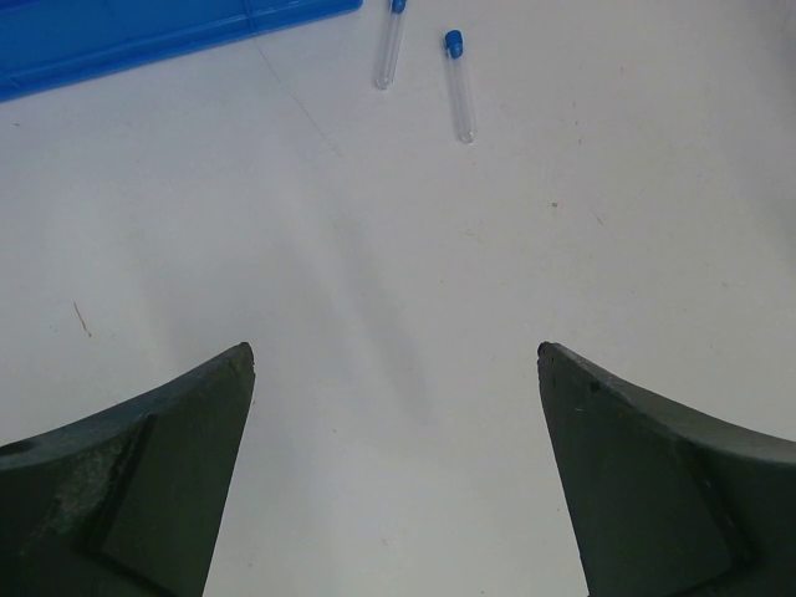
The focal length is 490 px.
1. Relative to the blue cap at 454,42, is a rightward gripper move in the camera view a move toward or away from it?
toward
2. With col = int(2 * x / width), which index would the blue bin at 56,42 get, column 1 or column 0?
column 0
